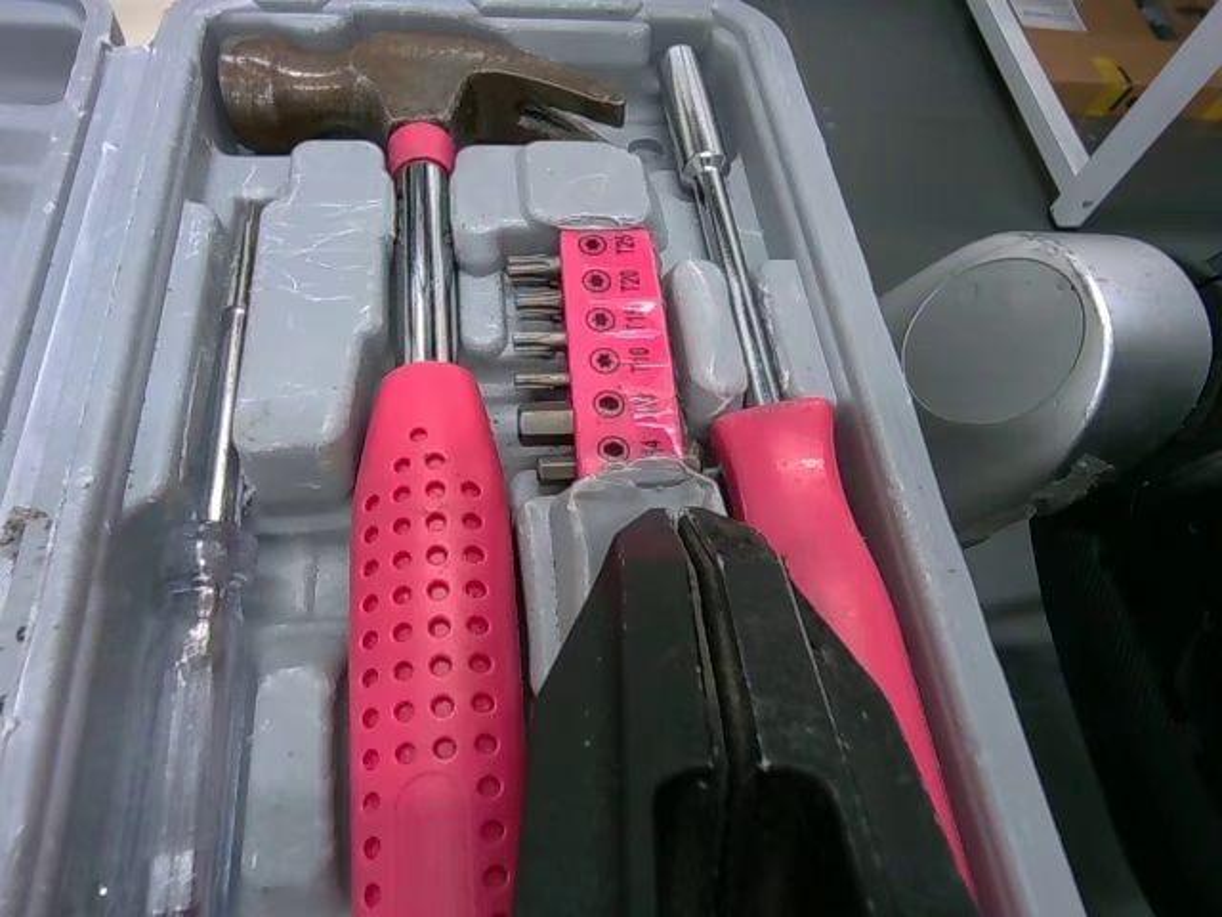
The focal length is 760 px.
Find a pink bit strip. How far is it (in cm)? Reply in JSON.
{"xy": [608, 344], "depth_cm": 11.1}
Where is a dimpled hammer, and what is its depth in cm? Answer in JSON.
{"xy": [424, 383], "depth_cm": 10.3}
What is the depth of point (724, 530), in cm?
8.8
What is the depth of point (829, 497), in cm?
10.3
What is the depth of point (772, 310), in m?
0.121
